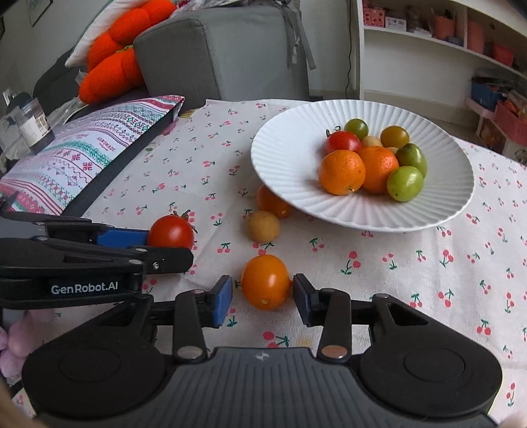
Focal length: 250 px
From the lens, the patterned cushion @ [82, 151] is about 28.0 cm away.
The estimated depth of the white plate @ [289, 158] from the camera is 22.6 cm.
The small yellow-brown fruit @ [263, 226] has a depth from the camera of 18.4 cm.
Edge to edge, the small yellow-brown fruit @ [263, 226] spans 2.6 cm.
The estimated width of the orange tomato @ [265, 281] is 2.8 cm.
